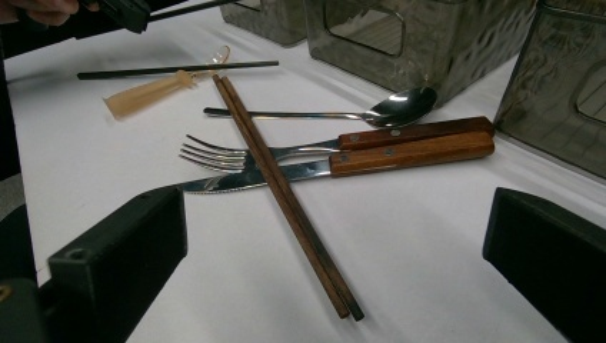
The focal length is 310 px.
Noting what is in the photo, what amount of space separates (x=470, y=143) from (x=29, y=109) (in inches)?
16.20

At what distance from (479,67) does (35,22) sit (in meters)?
0.41

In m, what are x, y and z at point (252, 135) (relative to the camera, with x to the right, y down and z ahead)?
(-0.036, -0.028, 0.226)

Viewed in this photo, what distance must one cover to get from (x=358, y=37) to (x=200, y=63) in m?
0.18

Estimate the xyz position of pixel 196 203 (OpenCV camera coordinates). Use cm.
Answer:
(-6.6, 1.9, 19.5)

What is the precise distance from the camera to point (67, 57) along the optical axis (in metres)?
0.41

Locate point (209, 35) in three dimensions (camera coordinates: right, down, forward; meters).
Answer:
(-0.118, -0.176, 0.393)

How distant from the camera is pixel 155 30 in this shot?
43.2 centimetres

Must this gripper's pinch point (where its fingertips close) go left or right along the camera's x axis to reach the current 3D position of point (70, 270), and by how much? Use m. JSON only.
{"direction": "left", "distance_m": 0.051}

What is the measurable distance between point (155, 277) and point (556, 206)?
0.321 ft

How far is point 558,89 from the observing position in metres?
0.16

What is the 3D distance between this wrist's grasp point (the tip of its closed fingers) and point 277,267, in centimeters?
6.3

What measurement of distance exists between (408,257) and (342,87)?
0.528 feet

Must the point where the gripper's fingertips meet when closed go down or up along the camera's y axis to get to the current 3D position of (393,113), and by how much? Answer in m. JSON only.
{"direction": "up", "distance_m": 0.049}

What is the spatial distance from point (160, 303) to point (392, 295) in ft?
0.37

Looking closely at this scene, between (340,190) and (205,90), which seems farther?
(205,90)

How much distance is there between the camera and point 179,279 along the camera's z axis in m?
0.16

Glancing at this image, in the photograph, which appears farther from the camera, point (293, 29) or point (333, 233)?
point (293, 29)

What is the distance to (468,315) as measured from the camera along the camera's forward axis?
0.13 metres

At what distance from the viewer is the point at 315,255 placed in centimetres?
15.4

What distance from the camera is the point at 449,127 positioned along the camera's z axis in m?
0.19

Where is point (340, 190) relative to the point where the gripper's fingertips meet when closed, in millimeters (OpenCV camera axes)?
(14, 2, 73)

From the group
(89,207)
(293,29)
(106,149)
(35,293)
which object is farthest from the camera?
(293,29)

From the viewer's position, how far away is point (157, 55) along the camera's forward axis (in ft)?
1.21

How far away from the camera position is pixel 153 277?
7.5 cm

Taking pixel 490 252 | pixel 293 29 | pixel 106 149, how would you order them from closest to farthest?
1. pixel 490 252
2. pixel 106 149
3. pixel 293 29

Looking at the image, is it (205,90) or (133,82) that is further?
(133,82)
